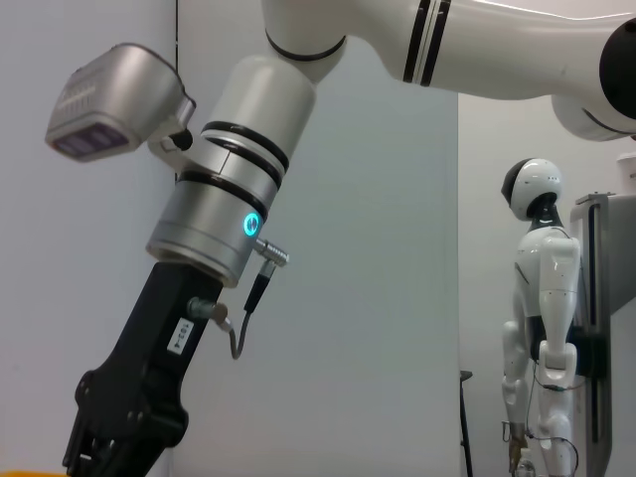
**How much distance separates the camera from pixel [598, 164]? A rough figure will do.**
2.5 m

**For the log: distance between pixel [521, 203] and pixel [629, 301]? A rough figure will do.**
0.4 m

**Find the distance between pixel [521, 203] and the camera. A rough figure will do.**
2.0 m

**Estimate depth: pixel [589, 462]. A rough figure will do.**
1.8 m

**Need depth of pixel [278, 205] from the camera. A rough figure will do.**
0.8 m

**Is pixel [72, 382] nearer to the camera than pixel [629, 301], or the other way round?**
pixel [72, 382]

